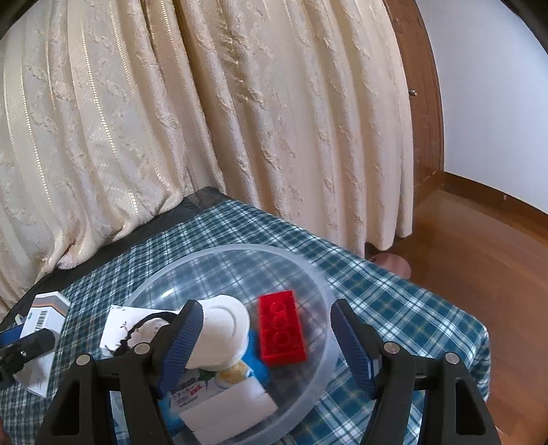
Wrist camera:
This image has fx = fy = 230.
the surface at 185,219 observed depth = 46cm
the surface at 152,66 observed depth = 38cm
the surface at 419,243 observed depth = 123cm
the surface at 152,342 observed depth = 7cm
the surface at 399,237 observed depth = 129cm
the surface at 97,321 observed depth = 22cm
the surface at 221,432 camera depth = 8cm
